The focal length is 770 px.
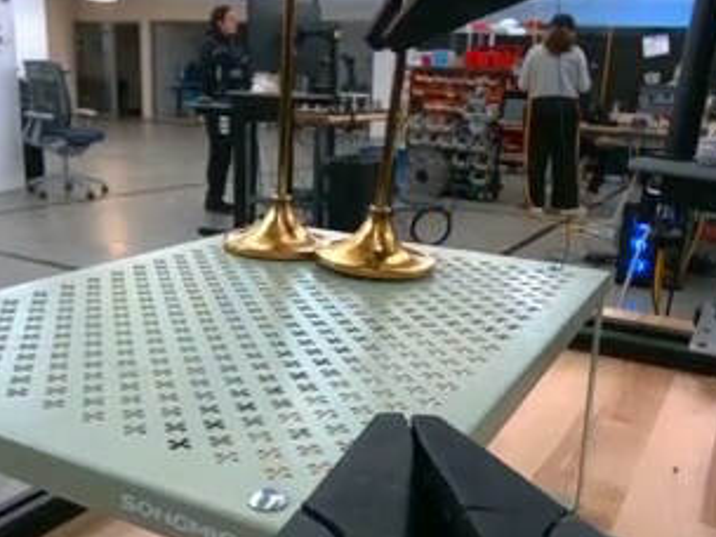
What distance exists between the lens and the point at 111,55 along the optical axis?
15.864ft

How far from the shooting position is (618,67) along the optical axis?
13.654 feet

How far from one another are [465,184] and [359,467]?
13.981ft

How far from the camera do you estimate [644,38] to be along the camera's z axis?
4125 millimetres

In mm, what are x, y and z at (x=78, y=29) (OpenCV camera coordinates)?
(-1753, -1495, 4820)

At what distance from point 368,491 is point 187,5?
16.630 ft

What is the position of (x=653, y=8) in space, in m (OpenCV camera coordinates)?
(1.600, -1.406, 4.239)

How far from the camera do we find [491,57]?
169.48 inches

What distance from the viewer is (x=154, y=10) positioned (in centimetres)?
476.7

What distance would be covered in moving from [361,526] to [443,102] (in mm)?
4249

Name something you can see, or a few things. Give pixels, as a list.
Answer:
- gold candlestick [380, 253]

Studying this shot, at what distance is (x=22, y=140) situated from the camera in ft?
14.32

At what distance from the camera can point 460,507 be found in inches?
2.99

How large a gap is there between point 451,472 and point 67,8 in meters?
5.30

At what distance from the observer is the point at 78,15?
480.0 cm
